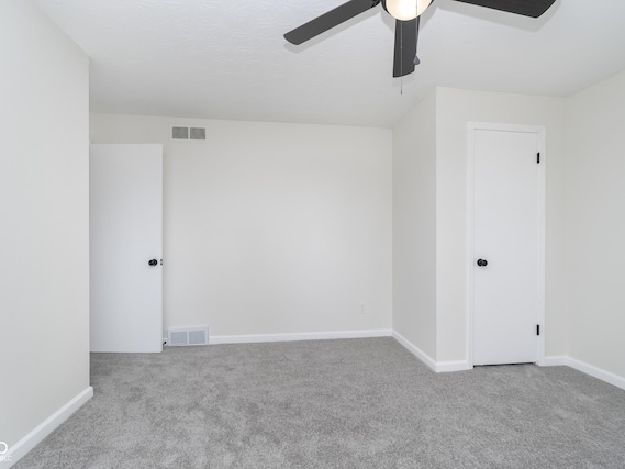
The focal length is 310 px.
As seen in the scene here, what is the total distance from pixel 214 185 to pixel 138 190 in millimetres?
757

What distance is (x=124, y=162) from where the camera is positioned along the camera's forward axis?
316 cm

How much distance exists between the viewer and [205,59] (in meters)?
2.31

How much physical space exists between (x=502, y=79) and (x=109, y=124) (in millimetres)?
3914

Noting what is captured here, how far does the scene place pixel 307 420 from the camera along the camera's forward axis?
2.00m

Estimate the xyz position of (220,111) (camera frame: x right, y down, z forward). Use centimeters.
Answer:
(-98, -131, 328)

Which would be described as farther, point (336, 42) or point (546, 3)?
point (336, 42)

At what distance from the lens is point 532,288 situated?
2837 millimetres

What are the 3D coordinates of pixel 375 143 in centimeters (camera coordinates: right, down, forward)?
(77, -112, 375)

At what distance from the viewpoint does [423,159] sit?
116 inches

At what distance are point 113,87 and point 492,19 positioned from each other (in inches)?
119

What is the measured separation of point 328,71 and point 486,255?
2128mm

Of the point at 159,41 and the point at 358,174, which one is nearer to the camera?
the point at 159,41

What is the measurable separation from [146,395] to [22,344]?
943mm

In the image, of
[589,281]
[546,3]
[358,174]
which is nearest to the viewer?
[546,3]

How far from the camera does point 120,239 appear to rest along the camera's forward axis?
3.19 meters

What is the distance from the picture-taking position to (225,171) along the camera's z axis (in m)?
3.53

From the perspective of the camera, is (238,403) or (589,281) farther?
(589,281)

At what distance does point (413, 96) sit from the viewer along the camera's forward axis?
9.50 feet

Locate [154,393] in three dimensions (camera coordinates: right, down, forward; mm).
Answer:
(-1210, 1221, 2360)

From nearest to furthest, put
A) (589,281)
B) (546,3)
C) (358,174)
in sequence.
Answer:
(546,3) < (589,281) < (358,174)

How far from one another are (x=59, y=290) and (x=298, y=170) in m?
2.46

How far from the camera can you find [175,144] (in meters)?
3.47
